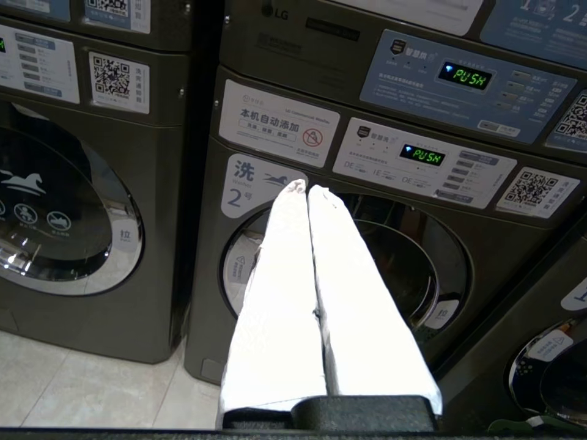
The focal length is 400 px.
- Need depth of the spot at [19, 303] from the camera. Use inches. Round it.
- 43 in
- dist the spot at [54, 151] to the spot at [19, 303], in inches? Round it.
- 23 in
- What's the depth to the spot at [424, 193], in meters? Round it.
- 0.72 m
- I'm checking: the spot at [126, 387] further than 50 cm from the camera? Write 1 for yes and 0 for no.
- 1
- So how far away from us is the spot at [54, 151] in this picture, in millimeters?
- 765 mm
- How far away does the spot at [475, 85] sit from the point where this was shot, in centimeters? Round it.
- 60 cm
